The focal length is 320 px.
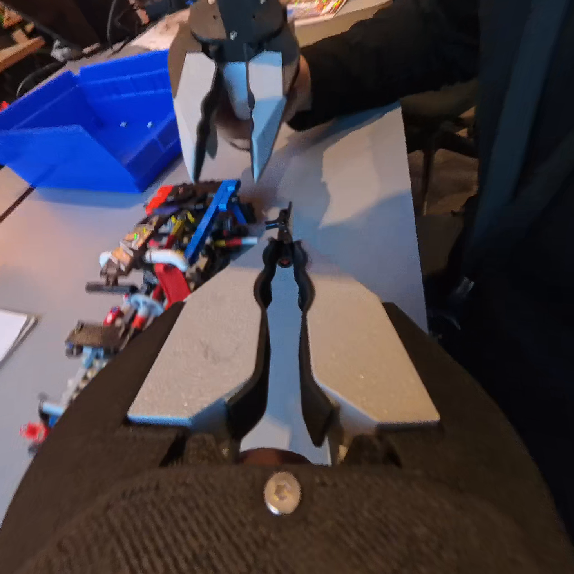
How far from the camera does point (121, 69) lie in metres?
0.492

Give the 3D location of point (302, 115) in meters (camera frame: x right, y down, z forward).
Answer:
(0.017, -0.204, 0.363)

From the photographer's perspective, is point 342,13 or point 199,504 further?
point 342,13

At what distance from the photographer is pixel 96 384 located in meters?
0.072

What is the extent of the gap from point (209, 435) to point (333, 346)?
35mm

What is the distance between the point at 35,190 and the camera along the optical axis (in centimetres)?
50.9

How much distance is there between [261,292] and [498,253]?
0.200 metres

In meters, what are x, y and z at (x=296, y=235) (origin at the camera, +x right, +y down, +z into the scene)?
(0.009, -0.050, 0.292)

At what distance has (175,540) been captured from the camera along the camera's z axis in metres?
0.047

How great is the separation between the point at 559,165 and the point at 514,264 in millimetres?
65

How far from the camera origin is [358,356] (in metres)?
0.079

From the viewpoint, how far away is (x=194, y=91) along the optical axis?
216 millimetres

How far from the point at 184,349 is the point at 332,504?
4.8 centimetres

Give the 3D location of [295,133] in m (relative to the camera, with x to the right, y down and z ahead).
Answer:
(0.010, -0.203, 0.404)

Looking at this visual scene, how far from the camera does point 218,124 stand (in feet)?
0.901

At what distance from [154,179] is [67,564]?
0.453 m

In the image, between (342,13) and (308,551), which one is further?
(342,13)

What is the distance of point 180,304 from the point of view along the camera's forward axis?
95 mm

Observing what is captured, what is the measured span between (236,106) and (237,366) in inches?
10.01

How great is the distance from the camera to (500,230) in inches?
8.62
